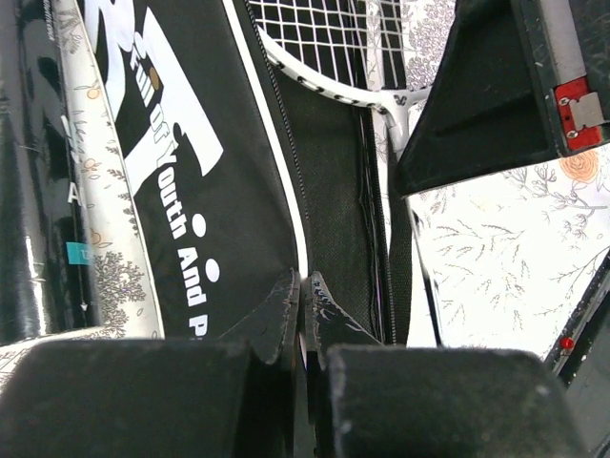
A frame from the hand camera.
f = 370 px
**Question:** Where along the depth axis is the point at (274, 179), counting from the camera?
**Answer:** 5.7 inches.

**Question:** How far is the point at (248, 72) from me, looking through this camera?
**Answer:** 5.4 inches.

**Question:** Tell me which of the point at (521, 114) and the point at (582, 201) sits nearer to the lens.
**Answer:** The point at (521, 114).

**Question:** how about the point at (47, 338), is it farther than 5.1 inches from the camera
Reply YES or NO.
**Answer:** YES.

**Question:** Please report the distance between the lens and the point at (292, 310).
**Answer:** 4.2 inches.

